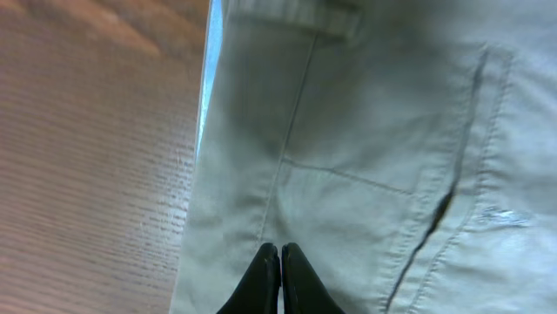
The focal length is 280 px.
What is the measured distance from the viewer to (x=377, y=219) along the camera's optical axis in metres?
0.151

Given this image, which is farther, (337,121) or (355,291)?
(355,291)

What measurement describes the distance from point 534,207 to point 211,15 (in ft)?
0.623

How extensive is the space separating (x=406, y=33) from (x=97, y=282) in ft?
0.688

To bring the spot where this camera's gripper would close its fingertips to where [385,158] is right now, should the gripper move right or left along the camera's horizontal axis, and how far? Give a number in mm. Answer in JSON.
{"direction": "right", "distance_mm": 54}

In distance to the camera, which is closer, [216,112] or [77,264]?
[216,112]

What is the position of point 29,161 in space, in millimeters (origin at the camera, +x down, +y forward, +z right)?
(2, 142, -128)

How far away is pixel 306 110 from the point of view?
0.137 m

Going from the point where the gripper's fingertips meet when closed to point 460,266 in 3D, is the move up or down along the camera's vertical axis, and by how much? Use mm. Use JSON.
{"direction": "down", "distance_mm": 27}

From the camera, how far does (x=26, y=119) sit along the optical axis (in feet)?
0.448

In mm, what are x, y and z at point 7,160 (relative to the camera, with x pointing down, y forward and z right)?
(2, 142, -138)

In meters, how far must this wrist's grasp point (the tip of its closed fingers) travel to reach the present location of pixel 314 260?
0.069

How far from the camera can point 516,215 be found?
0.149 metres

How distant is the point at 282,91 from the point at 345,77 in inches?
1.20

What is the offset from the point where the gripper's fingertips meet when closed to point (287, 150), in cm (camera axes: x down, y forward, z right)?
(-3.7, 4.6, 0.4)

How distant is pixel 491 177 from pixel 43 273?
0.250m

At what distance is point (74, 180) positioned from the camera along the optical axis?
145 millimetres

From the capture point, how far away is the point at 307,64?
0.131 m

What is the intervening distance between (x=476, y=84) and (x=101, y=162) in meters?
0.189

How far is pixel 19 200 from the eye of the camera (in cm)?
14.7

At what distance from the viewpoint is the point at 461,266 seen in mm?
157

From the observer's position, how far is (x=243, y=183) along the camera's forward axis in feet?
0.474

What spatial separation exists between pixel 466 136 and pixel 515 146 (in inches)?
0.97

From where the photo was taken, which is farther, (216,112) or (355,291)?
(355,291)

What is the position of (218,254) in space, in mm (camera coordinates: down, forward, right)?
(53, 154, -34)
